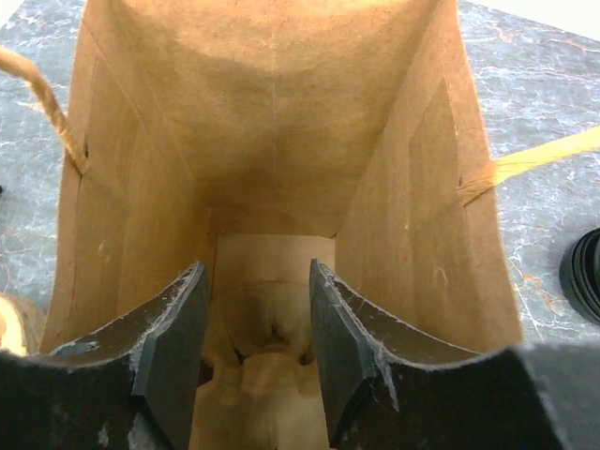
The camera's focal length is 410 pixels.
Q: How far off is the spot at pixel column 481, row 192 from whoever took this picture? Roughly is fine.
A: 11 centimeters
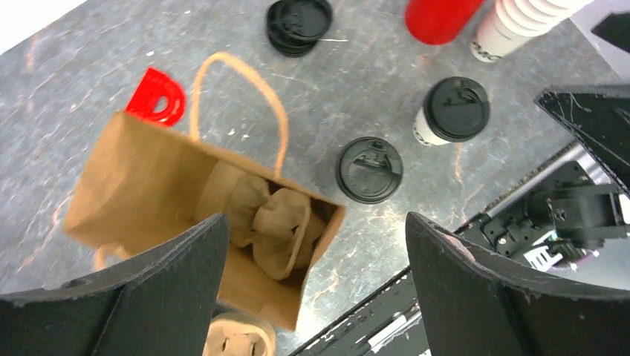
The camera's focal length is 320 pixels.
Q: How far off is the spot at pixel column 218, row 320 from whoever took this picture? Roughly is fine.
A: 44 centimeters
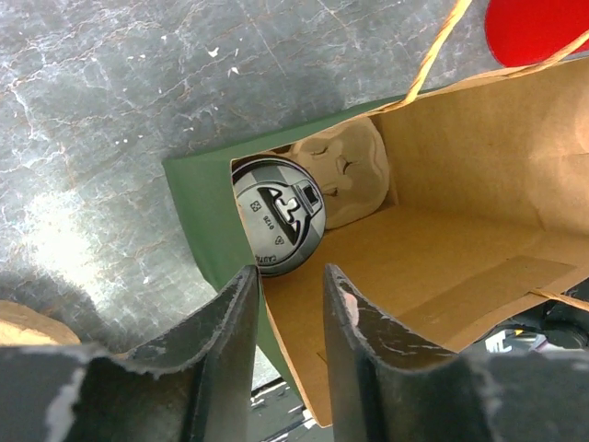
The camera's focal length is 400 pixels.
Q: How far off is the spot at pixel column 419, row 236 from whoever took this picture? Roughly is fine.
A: 33 centimeters
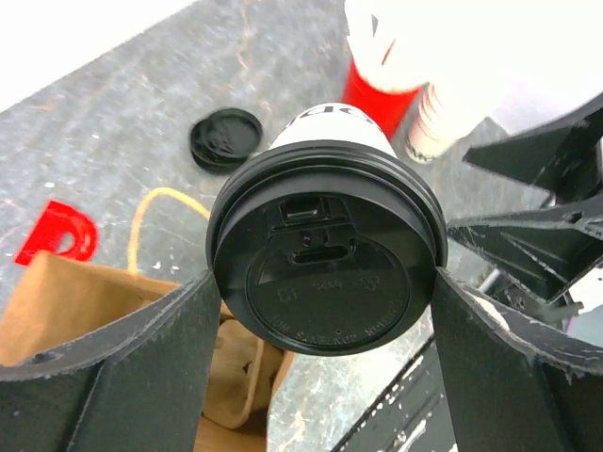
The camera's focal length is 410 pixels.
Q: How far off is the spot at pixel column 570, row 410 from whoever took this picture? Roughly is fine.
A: 6 centimeters
